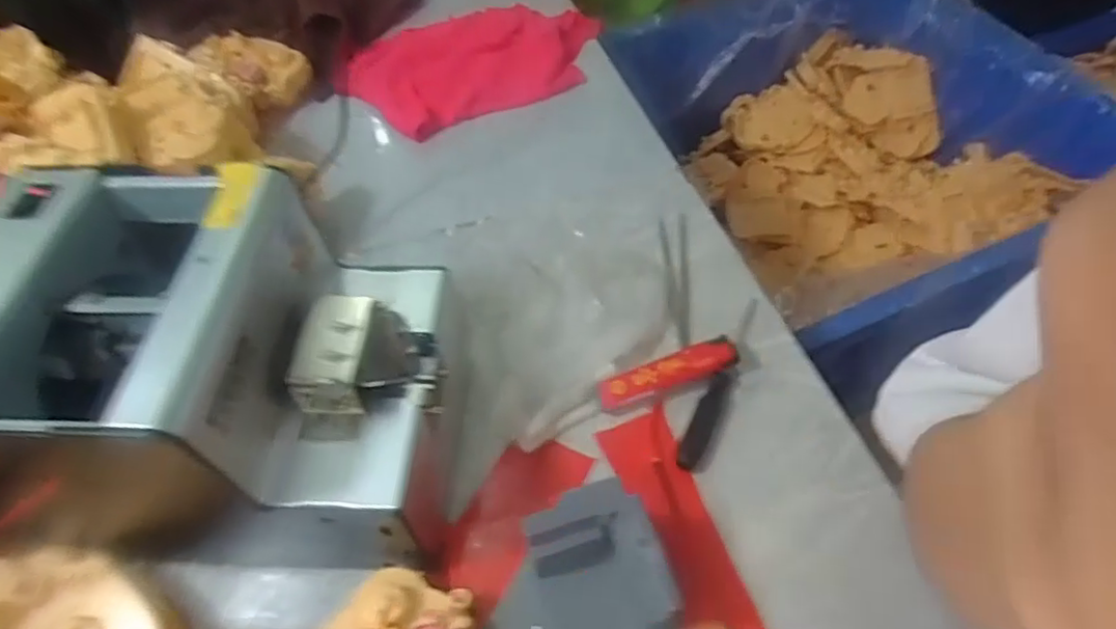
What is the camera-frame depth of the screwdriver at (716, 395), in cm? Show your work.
Edges: (757, 304), (680, 468)
Real size across the line of sight ≈ 10.1 cm
Apparent size = √((757 − 680)² + (468 − 304)²) = 181 px
Focal length ≈ 660 px
Depth = focal length × real size ÷ apparent size = 660 × 10.1 ÷ 181 = 36.8 cm
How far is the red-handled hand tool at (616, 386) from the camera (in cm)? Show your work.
Edges: (519, 439), (737, 350)
Real size across the line of sight ≈ 12.8 cm
Apparent size = √((737 − 519)² + (439 − 350)²) = 235 px
Depth = focal length × real size ÷ apparent size = 660 × 12.8 ÷ 235 = 35.9 cm
